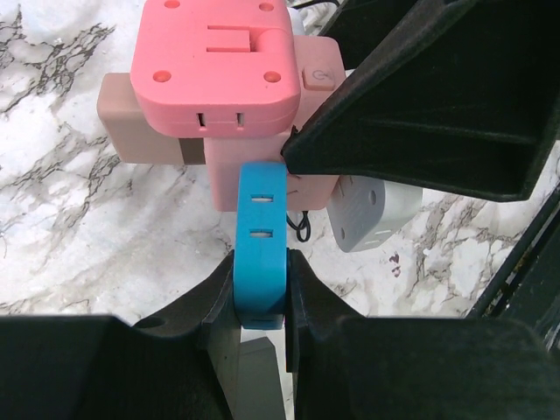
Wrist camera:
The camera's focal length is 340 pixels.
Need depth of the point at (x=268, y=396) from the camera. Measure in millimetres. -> The depth is 237 millimetres.
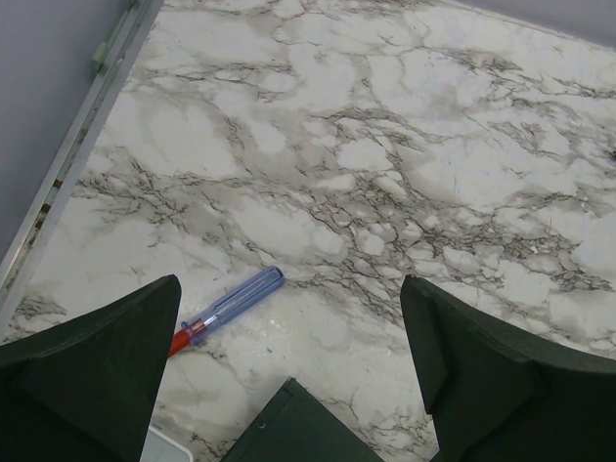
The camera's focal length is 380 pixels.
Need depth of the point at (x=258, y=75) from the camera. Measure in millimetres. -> The depth is 427 millimetres.
